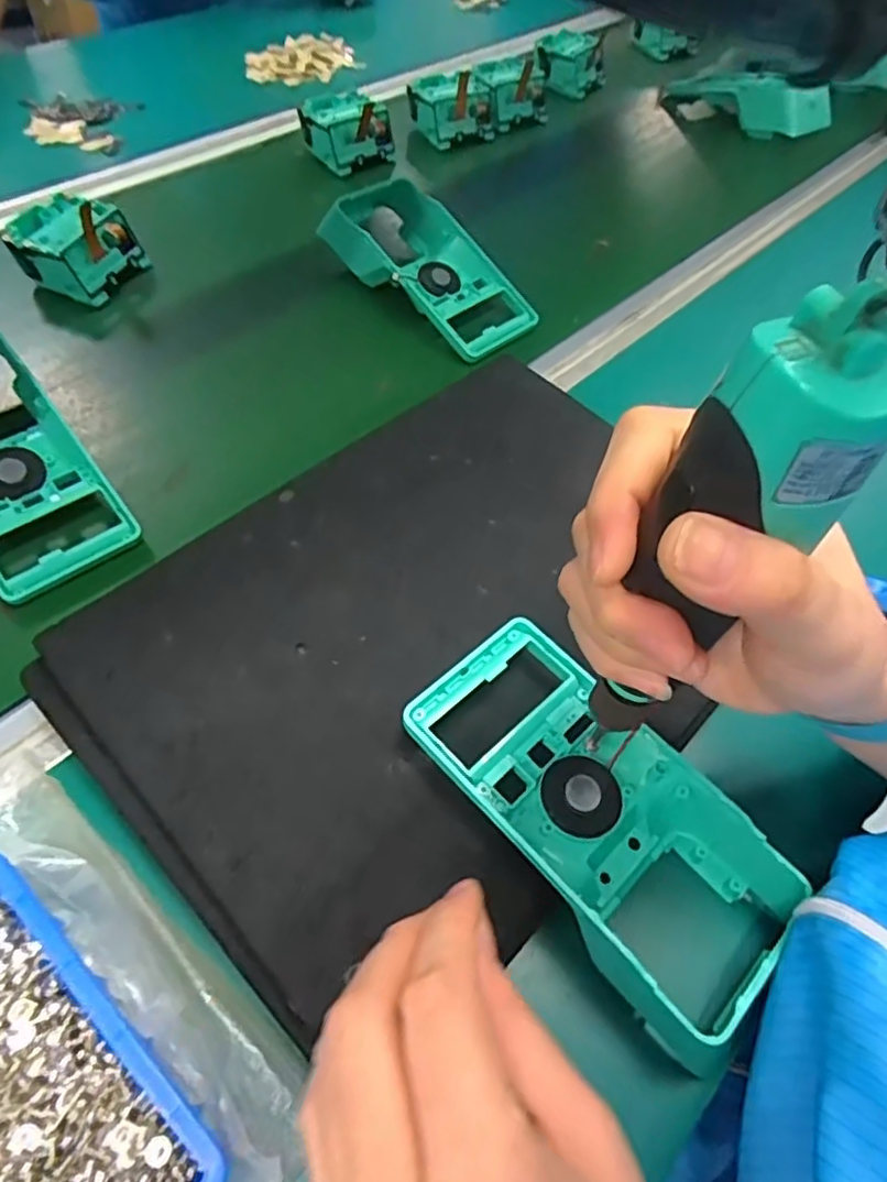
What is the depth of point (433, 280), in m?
0.520
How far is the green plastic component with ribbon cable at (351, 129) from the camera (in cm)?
67.7
